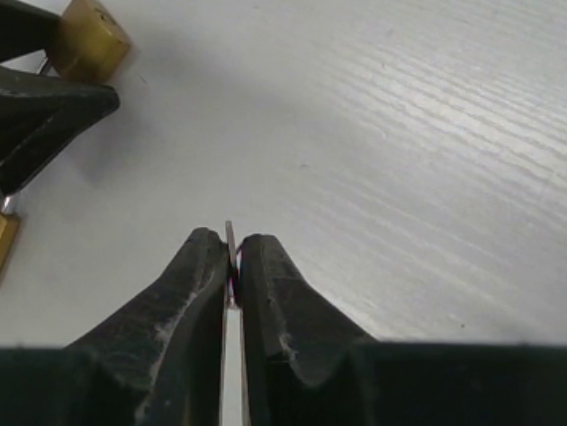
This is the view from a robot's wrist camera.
Which of the spot at x=5, y=290 and the spot at x=440, y=27 is the camera farther from? spot at x=5, y=290
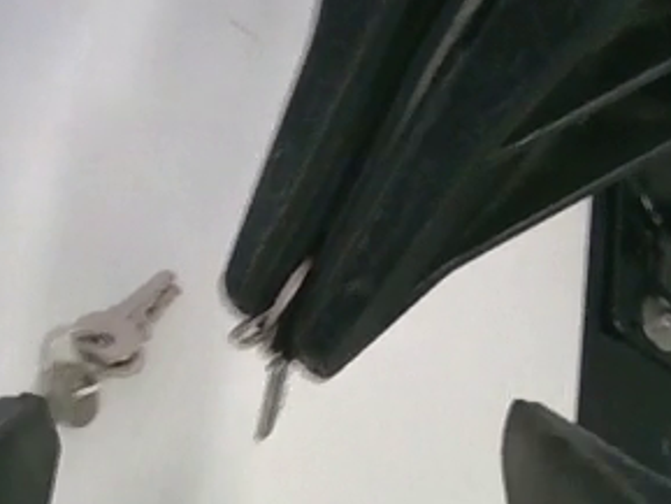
Which of the spot at x=268, y=112 and the spot at x=24, y=47 is the camera farther from? spot at x=268, y=112
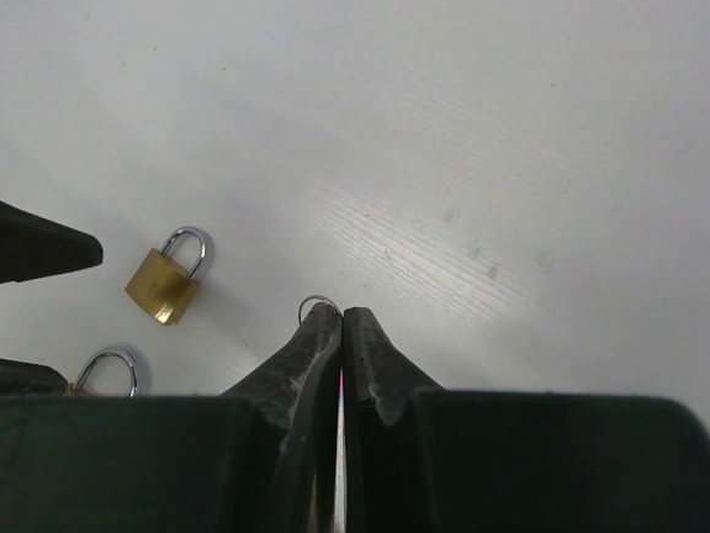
Which of the spot at x=64, y=409 and the spot at x=614, y=144 is the camera farther from? spot at x=614, y=144
